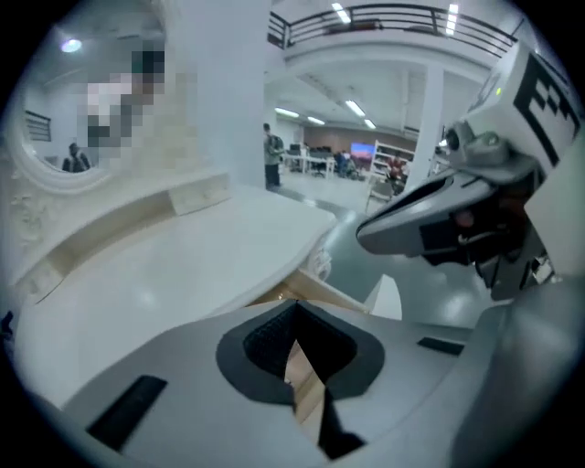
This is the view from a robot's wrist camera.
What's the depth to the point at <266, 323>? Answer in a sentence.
In camera coordinates, the point at <266, 323> has a depth of 69 mm.
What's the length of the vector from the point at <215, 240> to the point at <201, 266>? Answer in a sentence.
From the point at <215, 240> to the point at <201, 266> it is 77 mm.
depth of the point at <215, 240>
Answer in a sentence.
The distance between the lens and the point at <215, 240> is 289 mm.
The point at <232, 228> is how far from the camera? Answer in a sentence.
From where the picture was taken, the point at <232, 228> is about 330 mm away.
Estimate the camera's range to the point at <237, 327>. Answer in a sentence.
The depth of the point at <237, 327> is 61 mm.
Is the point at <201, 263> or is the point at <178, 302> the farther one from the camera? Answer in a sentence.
Of the two, the point at <201, 263> and the point at <178, 302>, the farther is the point at <201, 263>.
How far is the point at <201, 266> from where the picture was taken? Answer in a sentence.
The camera is separated from the point at <201, 266> by 226 mm.
